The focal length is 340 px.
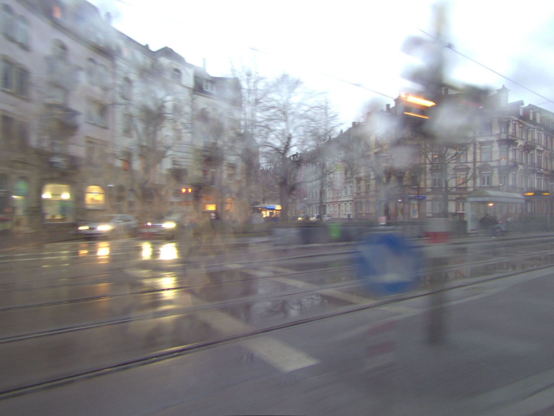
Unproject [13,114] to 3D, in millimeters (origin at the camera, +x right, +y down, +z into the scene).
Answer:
(-17233, -5893, 21870)

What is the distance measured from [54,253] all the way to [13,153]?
49.5 ft

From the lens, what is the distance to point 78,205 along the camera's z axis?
27.7 meters

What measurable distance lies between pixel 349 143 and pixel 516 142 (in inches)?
1553

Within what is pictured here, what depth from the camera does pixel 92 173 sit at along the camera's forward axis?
29069mm

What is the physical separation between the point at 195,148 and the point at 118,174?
83.5 ft

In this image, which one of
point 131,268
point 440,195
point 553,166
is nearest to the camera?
point 440,195

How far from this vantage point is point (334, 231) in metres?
3.45

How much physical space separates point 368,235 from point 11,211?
84.6ft

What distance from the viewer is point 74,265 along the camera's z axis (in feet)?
29.4

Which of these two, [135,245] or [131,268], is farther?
[135,245]

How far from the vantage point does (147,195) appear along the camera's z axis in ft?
118

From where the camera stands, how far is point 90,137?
94.8 feet

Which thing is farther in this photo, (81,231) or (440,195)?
(81,231)

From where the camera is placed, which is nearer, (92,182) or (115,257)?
(115,257)

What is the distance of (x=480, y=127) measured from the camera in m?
3.38

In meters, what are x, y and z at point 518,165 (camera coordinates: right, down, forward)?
(37.52, -6.39, 54.13)

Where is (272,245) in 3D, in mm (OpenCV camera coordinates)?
(-190, 1415, 13184)

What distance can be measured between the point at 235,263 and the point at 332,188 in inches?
265

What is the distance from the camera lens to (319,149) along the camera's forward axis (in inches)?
1154

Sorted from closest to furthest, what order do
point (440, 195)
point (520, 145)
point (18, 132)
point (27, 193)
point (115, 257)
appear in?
point (440, 195), point (115, 257), point (18, 132), point (27, 193), point (520, 145)

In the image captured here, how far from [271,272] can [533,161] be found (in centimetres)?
6274

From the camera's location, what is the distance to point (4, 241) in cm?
1494
